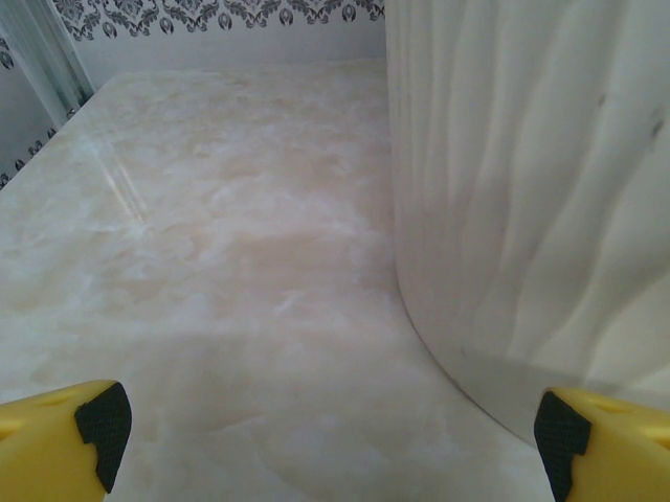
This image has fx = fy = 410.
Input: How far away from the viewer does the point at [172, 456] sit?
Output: 16 centimetres
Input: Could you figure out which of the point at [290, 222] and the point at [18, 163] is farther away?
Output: the point at [18, 163]
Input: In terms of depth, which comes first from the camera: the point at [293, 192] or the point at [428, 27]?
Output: the point at [428, 27]
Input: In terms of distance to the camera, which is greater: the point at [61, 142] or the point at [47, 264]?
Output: the point at [61, 142]
